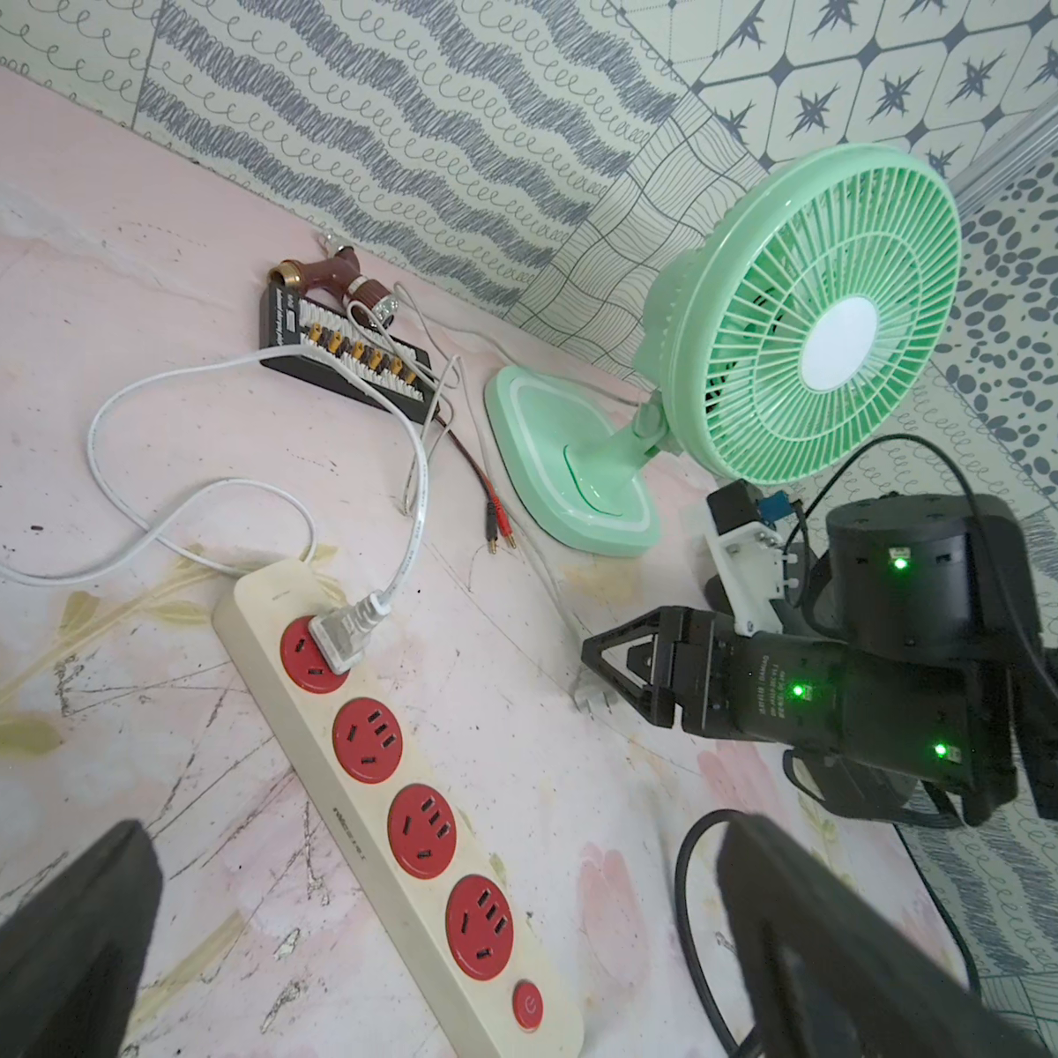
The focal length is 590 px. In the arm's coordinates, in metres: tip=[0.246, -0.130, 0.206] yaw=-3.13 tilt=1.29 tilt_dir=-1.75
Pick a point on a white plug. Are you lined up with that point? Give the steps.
White plug: pixel (343, 627)
Spot straight below the gripper: (148, 998)
Error right in the picture ~ 0.031 m
Error up in the picture ~ 0.125 m
Picture right, in the arm's axes = (cos(yaw), sin(yaw)) = (cos(-3.13), sin(-3.13)) = (-1.000, -0.012)
Picture up, in the arm's axes = (-sin(yaw), cos(yaw)) = (0.012, -1.000)
Move = error right * picture right + error up * picture up = 0.031 * (-1.000, -0.012) + 0.125 * (0.012, -1.000) = (-0.029, -0.125) m
New position = tip + move = (0.246, -0.130) + (-0.029, -0.125) = (0.217, -0.255) m
Distance to move = sqrt((-0.029)**2 + (-0.125)**2) = 0.128 m
Lined up (within 0.02 m)? 0.128 >= 0.02, so no
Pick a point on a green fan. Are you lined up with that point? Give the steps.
Green fan: pixel (797, 311)
Spot straight below the gripper: (148, 998)
Error right in the picture ~ 0.244 m
Error up in the picture ~ 0.324 m
Picture right, in the arm's axes = (cos(yaw), sin(yaw)) = (cos(-3.13), sin(-3.13)) = (-1.000, -0.012)
Picture up, in the arm's axes = (-sin(yaw), cos(yaw)) = (0.012, -1.000)
Move = error right * picture right + error up * picture up = 0.244 * (-1.000, -0.012) + 0.324 * (0.012, -1.000) = (-0.240, -0.327) m
New position = tip + move = (0.246, -0.130) + (-0.240, -0.327) = (0.006, -0.457) m
Distance to move = sqrt((-0.240)**2 + (-0.327)**2) = 0.406 m
Lined up (within 0.02 m)? 0.406 >= 0.02, so no
